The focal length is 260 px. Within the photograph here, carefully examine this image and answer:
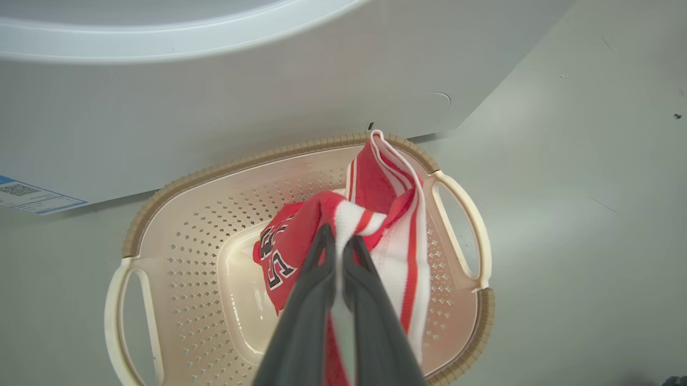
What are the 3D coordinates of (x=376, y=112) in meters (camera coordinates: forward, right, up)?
(0.308, 0.041, 0.117)

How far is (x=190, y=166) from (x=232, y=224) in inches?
3.43

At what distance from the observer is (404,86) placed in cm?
27.1

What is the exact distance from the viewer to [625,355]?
37.1 centimetres

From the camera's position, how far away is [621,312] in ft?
1.287

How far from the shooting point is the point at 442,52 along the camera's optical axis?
0.236m

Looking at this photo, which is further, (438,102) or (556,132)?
(556,132)

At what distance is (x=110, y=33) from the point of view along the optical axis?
15.2 cm

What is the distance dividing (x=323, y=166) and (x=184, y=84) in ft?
0.487

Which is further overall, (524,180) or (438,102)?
(524,180)

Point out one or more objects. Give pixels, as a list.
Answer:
- clothes (376, 214)

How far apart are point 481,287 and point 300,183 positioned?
215mm

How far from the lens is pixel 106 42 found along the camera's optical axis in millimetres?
153

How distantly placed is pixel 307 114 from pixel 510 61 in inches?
9.14

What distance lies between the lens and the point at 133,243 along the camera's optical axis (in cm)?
21.9

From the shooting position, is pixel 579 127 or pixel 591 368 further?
pixel 579 127

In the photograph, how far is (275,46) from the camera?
0.180 metres

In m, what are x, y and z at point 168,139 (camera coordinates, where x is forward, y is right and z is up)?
(0.245, -0.167, 0.069)
